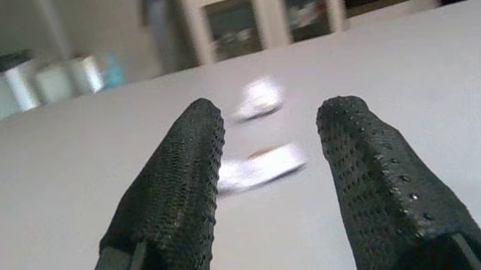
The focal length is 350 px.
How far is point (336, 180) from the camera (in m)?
0.091
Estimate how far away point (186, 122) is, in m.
0.084
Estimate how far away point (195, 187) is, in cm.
6.6
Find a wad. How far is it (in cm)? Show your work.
Position in the image: (257, 99)
Edge pixels: (251, 83), (262, 115)
Apparent span = √((262 - 251)² + (115 - 83)²) = 34 px
Real span ≈ 4.6 cm
Distance from the camera = focal length · real span / apparent span = 350 · 4.6 / 34 = 47.4 cm
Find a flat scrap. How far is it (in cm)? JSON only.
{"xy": [263, 167], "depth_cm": 31.5}
